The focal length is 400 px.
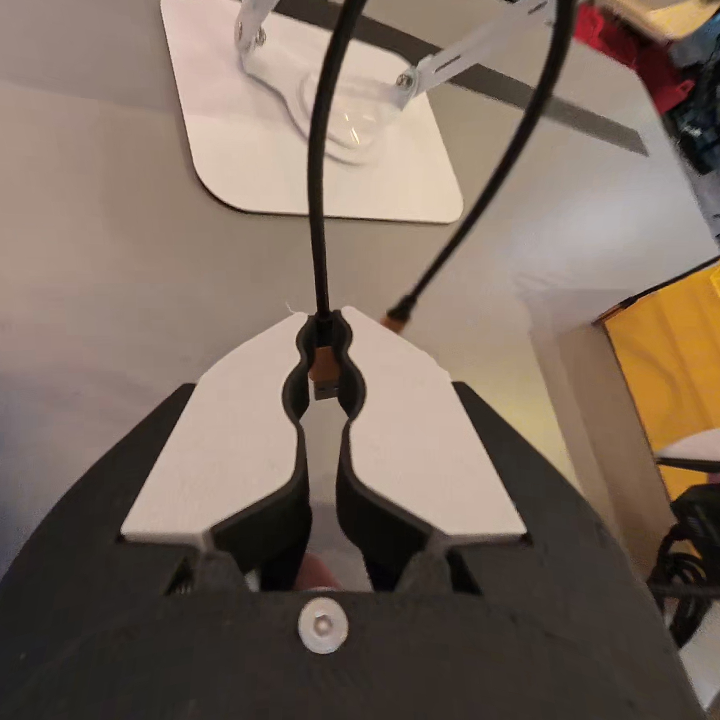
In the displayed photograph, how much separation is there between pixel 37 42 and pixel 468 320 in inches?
12.34

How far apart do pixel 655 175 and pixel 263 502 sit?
79.7 cm

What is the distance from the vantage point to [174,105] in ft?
0.74

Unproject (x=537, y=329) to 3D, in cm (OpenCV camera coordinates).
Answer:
(15.2, -2.7, 36.5)

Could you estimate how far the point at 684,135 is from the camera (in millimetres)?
3390

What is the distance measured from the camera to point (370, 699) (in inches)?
1.76

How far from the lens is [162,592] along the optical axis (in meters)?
0.06

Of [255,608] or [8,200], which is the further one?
[8,200]

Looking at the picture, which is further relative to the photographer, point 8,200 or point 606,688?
point 8,200

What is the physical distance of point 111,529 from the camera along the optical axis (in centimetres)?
6.1

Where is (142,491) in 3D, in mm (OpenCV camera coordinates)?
(-38, 23, 67)

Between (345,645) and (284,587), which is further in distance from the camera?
(284,587)

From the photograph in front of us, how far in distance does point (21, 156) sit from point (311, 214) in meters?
0.17

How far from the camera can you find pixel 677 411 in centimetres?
38.7

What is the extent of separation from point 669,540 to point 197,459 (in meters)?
0.26

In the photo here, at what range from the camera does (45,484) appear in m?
0.15

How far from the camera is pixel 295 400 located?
96 millimetres

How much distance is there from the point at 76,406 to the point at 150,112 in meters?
0.17

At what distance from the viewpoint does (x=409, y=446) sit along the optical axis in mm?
80

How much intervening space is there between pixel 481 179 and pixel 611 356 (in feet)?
0.71

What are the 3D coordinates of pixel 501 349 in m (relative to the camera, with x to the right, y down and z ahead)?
(0.110, -0.009, 0.331)
